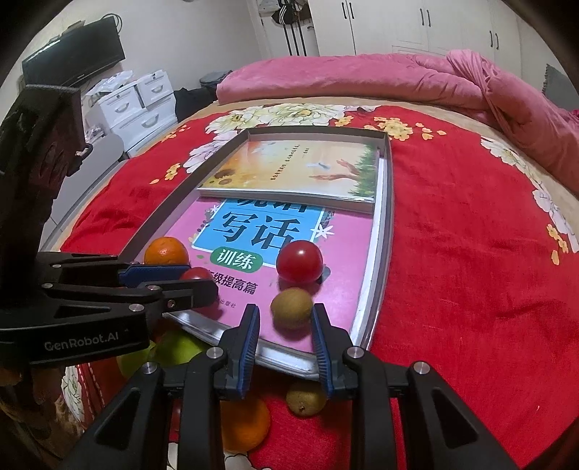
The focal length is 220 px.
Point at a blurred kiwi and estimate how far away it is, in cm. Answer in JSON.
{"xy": [292, 307], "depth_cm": 12.2}
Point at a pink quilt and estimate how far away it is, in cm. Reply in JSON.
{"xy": [362, 75], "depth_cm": 45.4}
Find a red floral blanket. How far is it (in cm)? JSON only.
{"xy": [470, 253], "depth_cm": 14.0}
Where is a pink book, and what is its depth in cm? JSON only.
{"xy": [347, 238], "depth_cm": 18.0}
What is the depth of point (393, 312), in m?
0.133
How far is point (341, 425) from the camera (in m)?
0.096
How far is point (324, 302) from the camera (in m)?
0.148
